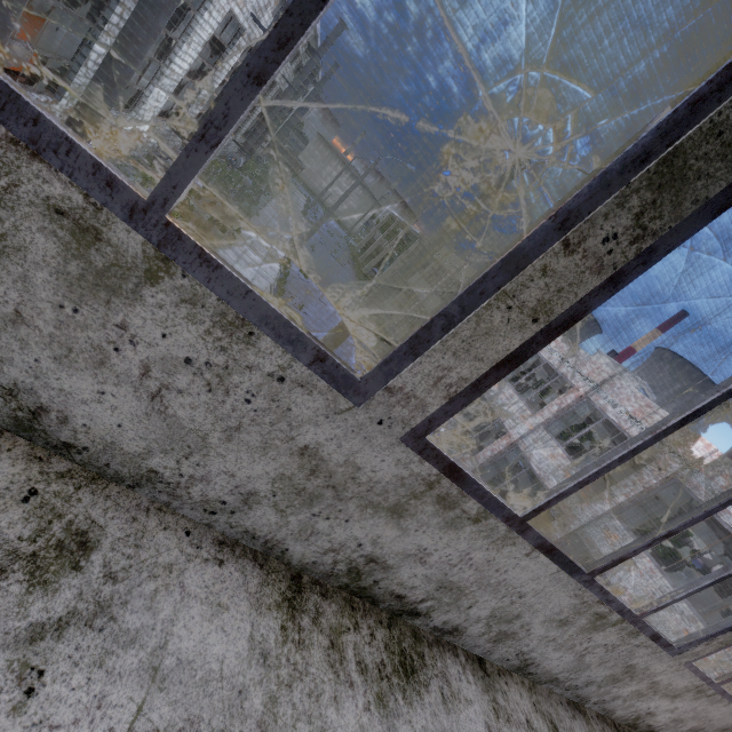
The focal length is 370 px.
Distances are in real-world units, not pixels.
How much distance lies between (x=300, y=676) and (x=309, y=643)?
0.40 feet

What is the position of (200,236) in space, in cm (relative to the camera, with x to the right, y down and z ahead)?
(-634, -498, 1403)

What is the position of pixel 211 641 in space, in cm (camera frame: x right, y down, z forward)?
(-50, 89, 118)

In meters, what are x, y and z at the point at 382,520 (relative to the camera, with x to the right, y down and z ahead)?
(0.07, 0.65, 1.53)

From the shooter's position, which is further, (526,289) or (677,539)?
(677,539)

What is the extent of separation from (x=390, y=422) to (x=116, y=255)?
3.05 feet

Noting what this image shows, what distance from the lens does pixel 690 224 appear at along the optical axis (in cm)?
104

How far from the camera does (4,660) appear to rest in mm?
833

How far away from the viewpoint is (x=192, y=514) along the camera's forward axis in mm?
1399

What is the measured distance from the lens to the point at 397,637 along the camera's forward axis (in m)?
1.83

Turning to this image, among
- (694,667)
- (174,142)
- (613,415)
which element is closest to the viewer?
(694,667)

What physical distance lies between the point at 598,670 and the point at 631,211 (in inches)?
123

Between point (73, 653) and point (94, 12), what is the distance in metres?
13.6

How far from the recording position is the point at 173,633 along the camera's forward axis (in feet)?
3.67

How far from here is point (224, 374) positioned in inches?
44.0

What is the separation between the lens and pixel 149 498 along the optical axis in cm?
134

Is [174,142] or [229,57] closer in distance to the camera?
[229,57]

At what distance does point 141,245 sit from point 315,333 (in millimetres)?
17720

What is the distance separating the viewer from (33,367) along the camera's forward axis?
1.04 metres

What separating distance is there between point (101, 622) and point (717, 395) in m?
2.17

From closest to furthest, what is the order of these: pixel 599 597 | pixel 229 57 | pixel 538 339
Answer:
pixel 538 339 → pixel 599 597 → pixel 229 57

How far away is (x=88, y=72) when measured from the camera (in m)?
9.80
